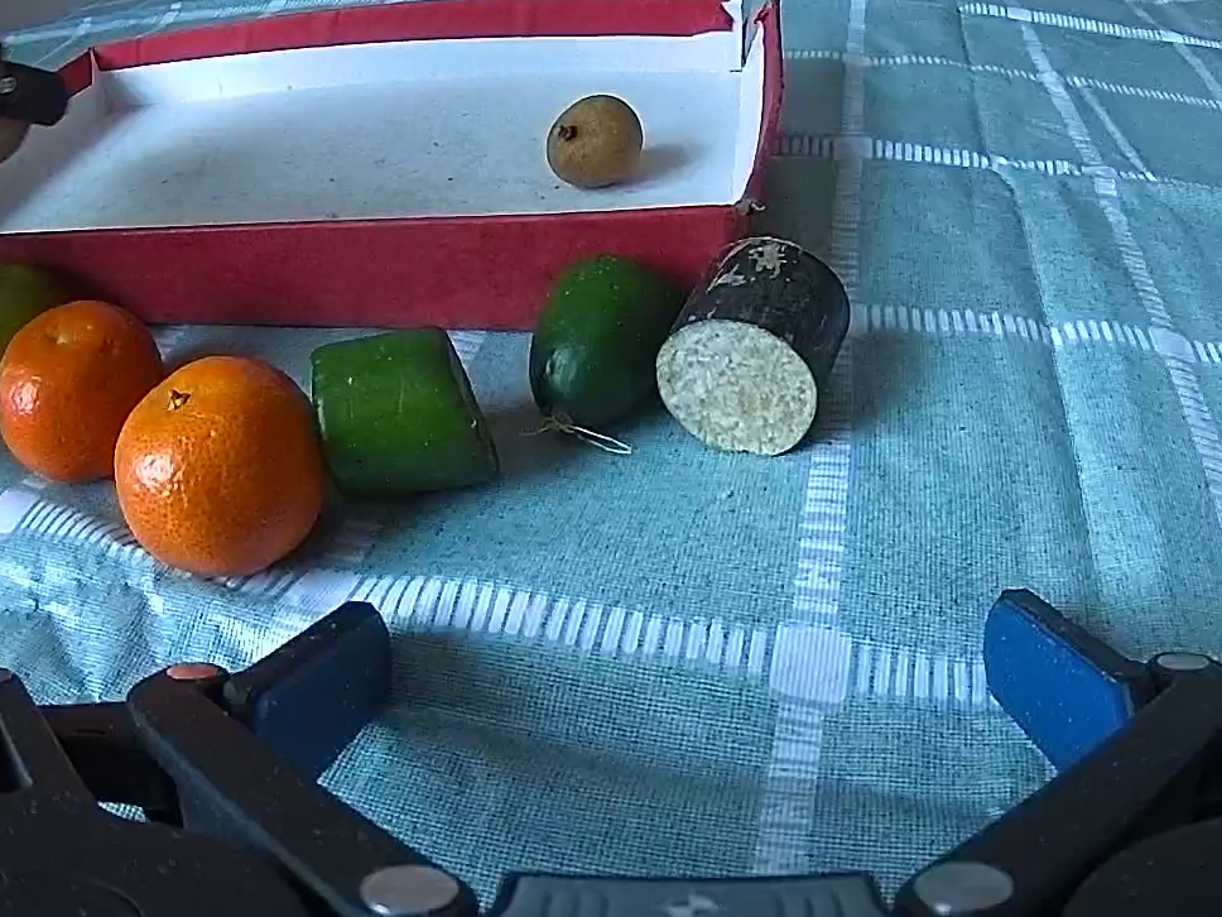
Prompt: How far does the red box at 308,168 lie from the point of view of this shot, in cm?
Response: Depth: 31.5 centimetres.

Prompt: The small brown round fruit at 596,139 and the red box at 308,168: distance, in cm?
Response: Roughly 11.4 centimetres.

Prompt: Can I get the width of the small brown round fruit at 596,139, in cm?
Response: Something like 3.0 centimetres.

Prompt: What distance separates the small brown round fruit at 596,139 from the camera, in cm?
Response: Approximately 28.2 centimetres.

